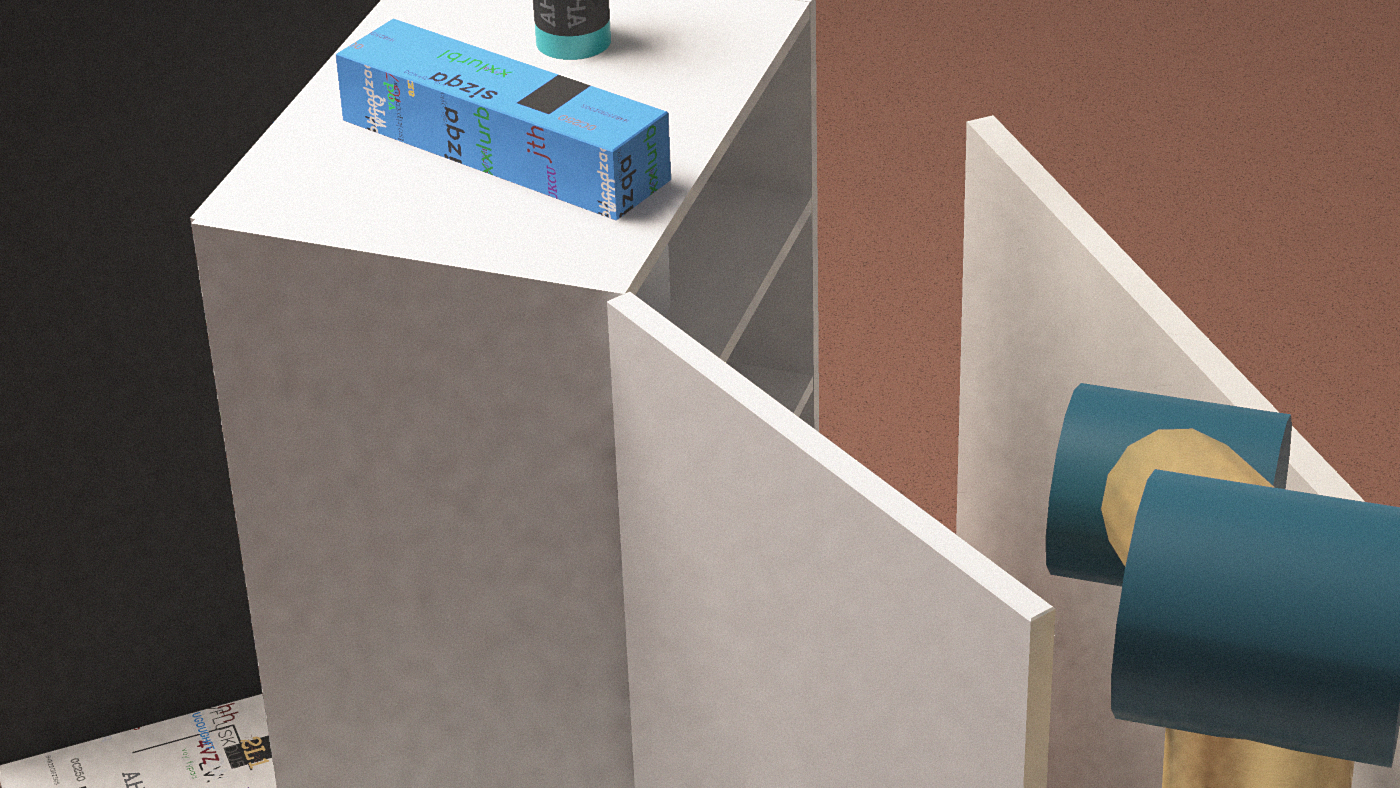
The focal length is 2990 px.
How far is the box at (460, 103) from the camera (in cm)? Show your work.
Physical size ≈ 19.5 cm
Edges: (336, 61), (670, 175)
Size in the image = √((670 − 336)² + (175 − 61)²) = 353 px
Depth = focal length × physical size / size in the image = 2990 × 19.5 / 353 = 165.2 cm
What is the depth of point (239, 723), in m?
2.021
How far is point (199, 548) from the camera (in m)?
1.959
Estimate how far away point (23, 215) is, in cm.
177.9
